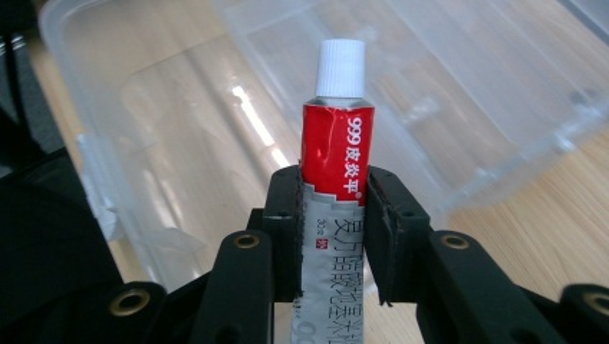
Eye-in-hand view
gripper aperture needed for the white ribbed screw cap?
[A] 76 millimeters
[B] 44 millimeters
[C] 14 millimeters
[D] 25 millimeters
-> C
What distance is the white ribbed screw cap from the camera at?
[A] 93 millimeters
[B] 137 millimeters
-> A
